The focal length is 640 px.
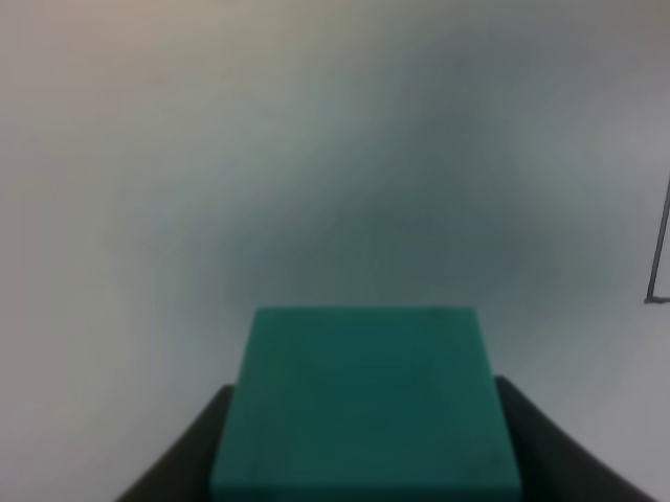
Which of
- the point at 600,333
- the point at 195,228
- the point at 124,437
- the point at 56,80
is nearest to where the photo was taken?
the point at 124,437

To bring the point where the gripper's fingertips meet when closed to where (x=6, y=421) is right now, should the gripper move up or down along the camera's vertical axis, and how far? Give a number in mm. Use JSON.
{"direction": "down", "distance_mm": 36}

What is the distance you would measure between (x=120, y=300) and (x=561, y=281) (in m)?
0.17

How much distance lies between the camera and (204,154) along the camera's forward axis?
0.21 m

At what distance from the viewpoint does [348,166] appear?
219mm

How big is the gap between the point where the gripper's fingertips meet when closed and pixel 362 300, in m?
0.12

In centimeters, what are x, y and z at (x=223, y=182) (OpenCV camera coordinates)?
(-3.9, -2.4, 21.7)

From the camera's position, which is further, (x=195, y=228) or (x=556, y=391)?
(x=556, y=391)

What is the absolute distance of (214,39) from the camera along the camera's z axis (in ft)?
0.65

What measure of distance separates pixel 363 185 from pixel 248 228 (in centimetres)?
4.3

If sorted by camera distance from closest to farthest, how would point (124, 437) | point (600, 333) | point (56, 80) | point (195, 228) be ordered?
point (124, 437) → point (56, 80) → point (195, 228) → point (600, 333)

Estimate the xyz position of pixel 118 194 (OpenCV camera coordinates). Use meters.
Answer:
(-0.073, -0.019, 0.214)

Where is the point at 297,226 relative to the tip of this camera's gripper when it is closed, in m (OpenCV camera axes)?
(-0.017, -0.039, 0.107)

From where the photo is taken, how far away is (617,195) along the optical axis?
23.6 cm

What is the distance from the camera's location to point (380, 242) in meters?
0.23

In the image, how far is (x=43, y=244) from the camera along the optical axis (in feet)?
0.72

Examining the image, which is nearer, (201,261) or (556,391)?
(201,261)

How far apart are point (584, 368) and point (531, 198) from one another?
0.09 meters

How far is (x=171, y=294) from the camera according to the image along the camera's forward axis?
9.16 inches

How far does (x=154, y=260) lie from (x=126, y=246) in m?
0.01

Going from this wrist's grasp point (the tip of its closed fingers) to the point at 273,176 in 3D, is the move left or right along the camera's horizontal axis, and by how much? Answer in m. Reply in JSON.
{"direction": "left", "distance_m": 0.024}

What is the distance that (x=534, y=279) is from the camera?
248 mm

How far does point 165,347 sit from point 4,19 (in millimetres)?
122

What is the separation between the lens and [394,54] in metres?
0.20

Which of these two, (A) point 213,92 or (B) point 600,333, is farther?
(B) point 600,333

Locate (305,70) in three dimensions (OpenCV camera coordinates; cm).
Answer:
(-1.0, -5.8, 20.4)

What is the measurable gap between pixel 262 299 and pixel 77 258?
65 mm
